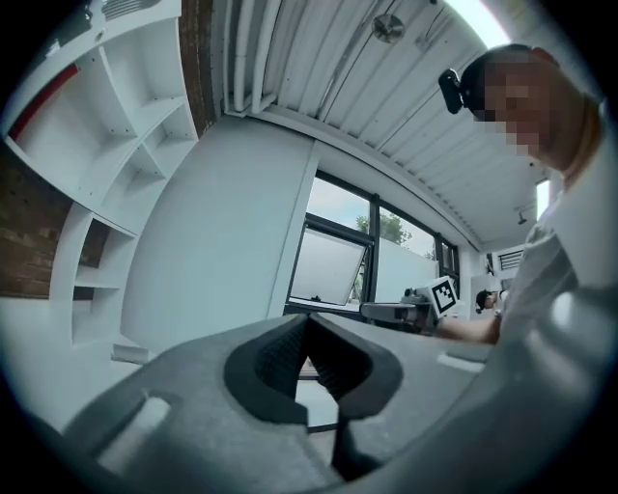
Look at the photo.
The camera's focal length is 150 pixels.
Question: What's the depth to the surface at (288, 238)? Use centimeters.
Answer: about 101.6cm

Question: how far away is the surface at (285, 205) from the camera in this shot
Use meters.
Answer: about 1.085m

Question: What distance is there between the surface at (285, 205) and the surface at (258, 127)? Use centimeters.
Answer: about 93.3cm

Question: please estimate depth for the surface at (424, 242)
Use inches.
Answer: about 83.5in

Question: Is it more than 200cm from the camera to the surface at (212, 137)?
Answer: no

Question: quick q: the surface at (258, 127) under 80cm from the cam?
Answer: no

